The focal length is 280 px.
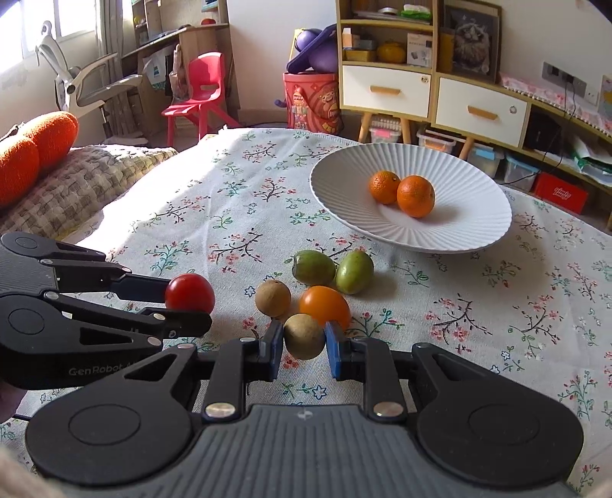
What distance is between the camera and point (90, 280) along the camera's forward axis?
142 millimetres

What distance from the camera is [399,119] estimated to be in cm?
103.9

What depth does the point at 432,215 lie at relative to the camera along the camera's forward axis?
0.901 ft

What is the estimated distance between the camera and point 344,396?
0.157m

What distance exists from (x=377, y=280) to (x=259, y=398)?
126 mm

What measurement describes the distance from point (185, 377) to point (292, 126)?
134.3cm

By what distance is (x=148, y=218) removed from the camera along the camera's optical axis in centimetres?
30.6

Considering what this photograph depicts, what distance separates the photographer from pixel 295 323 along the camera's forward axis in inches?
5.13

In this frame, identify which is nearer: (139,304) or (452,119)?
(139,304)

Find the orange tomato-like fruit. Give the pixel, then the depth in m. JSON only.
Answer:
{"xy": [325, 305], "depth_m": 0.182}

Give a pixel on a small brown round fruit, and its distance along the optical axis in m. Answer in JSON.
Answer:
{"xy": [304, 336], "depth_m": 0.126}

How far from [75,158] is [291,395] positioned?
1.741ft

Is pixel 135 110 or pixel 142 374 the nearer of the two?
pixel 142 374

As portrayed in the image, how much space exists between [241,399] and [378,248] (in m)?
0.211

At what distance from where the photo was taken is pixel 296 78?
3.463 feet

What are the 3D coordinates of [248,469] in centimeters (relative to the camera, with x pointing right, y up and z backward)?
(-1.0, -3.6, -3.9)

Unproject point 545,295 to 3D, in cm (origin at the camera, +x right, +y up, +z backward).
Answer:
(23.1, -3.3, -19.8)

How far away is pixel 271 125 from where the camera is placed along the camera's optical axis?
148.5 centimetres

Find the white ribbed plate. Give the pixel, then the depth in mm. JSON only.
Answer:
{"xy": [451, 238], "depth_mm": 222}

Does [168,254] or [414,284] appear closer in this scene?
[414,284]
